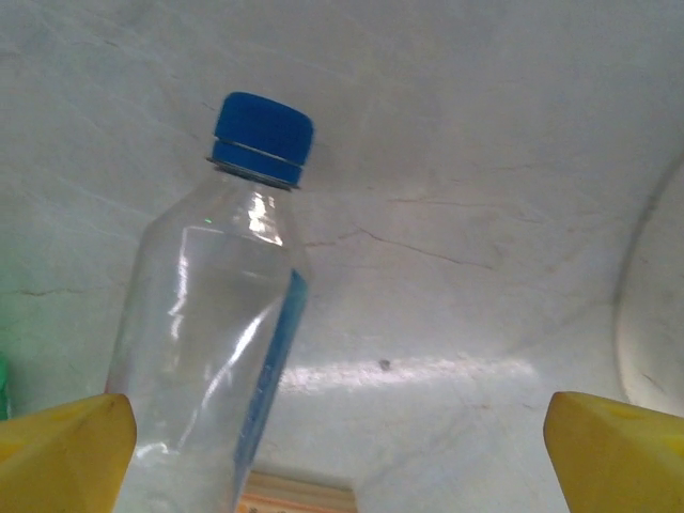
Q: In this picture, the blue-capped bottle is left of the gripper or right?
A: Left
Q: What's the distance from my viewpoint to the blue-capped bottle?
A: 17.2 centimeters
